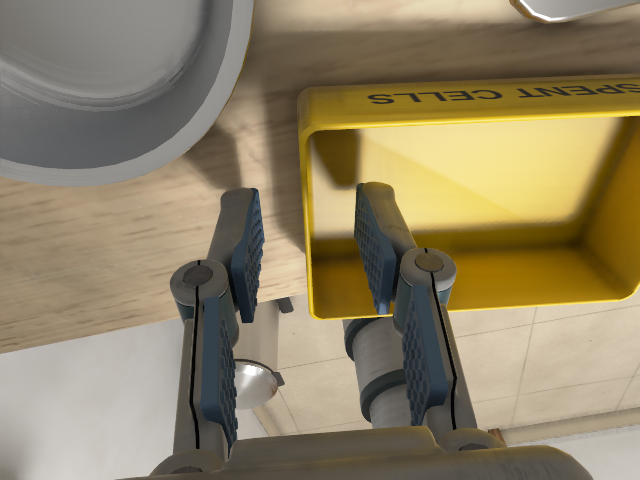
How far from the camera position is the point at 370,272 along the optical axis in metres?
0.126

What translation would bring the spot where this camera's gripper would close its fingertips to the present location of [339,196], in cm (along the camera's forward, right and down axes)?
(3.2, 1.2, -1.7)

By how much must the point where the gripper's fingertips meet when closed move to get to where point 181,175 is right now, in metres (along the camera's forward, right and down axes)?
(0.023, -0.054, -0.025)

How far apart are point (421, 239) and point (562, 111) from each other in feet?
0.280

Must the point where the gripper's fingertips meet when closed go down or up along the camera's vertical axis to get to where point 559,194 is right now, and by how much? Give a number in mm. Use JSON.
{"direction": "up", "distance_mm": 19}

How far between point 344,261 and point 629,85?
127 mm

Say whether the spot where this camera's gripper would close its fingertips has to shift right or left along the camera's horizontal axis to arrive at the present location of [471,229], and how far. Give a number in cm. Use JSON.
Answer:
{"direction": "right", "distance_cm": 7.7}

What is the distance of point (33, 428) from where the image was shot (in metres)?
0.676

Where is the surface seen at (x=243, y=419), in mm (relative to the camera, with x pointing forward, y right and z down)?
(1670, -335, 786)

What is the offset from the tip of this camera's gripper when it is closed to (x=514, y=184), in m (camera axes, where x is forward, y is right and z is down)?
(0.034, 0.090, -0.023)

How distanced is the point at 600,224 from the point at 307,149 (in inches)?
5.56

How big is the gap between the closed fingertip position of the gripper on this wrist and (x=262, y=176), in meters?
0.042

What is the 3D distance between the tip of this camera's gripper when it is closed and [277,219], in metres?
0.043

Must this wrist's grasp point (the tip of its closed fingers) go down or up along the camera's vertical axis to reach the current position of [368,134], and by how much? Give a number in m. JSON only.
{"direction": "up", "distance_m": 0.040}

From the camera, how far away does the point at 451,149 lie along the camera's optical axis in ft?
0.518

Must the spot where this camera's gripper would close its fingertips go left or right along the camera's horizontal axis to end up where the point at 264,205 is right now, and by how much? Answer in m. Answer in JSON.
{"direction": "left", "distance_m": 0.021}

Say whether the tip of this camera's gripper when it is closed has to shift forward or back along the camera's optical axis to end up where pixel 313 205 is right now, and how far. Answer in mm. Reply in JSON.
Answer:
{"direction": "forward", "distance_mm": 34}

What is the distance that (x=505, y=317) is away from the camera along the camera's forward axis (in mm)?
1643

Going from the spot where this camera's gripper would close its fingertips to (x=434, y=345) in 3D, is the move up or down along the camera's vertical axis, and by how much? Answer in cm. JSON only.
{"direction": "down", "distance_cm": 2.5}

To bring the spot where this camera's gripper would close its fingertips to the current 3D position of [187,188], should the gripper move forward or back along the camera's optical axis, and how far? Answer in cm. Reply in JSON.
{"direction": "forward", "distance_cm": 2.7}
